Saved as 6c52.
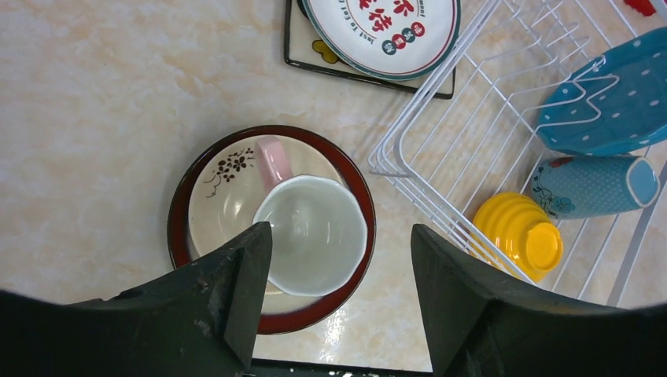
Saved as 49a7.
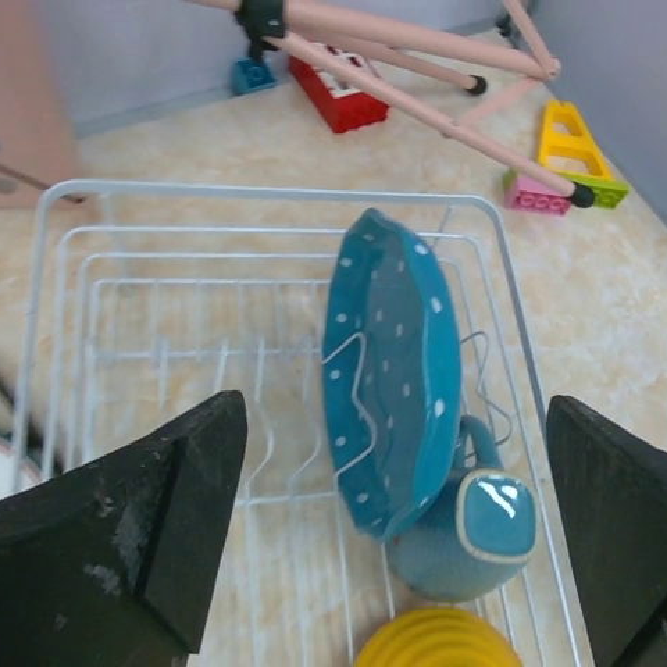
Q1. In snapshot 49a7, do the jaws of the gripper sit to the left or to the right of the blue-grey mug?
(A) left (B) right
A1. (A) left

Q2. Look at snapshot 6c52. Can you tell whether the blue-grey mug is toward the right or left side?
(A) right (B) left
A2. (A) right

